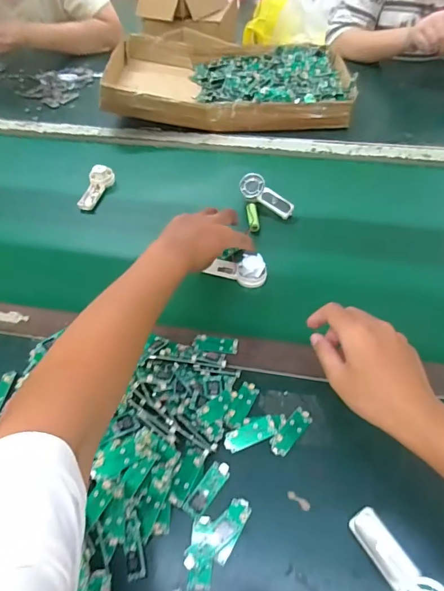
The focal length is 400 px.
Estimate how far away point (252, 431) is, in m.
0.396
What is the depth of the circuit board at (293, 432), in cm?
39.8
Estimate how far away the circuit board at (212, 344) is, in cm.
46.4
